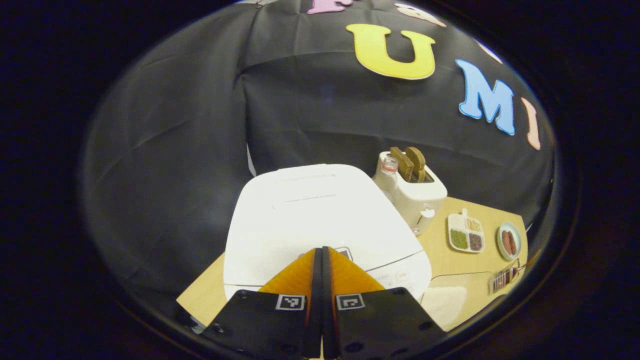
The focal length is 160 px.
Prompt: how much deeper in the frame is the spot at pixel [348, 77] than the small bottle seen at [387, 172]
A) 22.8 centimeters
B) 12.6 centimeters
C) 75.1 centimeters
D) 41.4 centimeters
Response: B)

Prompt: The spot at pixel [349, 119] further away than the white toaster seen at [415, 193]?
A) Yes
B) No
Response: A)

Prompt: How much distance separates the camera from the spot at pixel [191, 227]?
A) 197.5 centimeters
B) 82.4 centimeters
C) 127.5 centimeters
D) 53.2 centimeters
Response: D)

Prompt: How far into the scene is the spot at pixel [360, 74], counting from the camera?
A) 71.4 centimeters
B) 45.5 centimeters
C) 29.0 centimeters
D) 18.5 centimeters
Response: B)

